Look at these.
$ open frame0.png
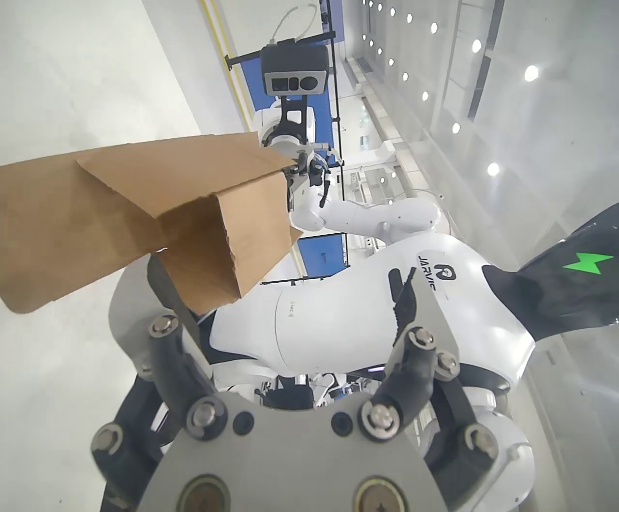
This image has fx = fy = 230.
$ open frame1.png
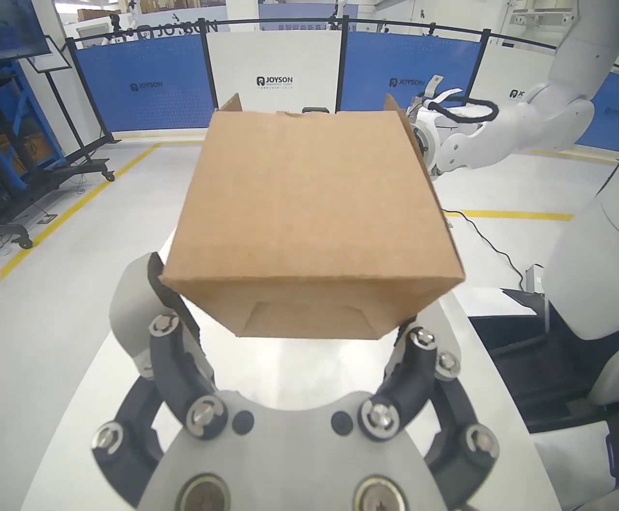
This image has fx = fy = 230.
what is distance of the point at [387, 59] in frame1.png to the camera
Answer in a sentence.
The z-distance from the camera to the point at [387, 59] in frame1.png is 2.38 metres.
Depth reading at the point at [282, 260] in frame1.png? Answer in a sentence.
The depth of the point at [282, 260] in frame1.png is 0.06 metres.
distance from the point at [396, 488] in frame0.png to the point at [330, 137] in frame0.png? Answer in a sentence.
The distance from the point at [396, 488] in frame0.png to the point at [330, 137] in frame0.png is 3.56 metres.
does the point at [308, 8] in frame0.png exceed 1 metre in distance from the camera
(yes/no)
yes
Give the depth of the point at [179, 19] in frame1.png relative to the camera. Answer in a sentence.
The point at [179, 19] in frame1.png appears at a camera distance of 2.43 metres.
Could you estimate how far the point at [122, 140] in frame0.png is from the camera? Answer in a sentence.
The point at [122, 140] in frame0.png lies at roughly 0.39 metres from the camera.
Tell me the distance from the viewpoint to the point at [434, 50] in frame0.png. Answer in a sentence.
The estimated depth of the point at [434, 50] in frame0.png from the camera is 4.60 metres.
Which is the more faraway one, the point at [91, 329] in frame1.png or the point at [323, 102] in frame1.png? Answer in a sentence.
Of the point at [91, 329] in frame1.png and the point at [323, 102] in frame1.png, the more remote from the camera is the point at [323, 102] in frame1.png.
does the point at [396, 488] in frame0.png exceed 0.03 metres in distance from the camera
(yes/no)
yes
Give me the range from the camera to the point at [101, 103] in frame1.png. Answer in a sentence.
The camera sees the point at [101, 103] in frame1.png at a depth of 2.71 metres.
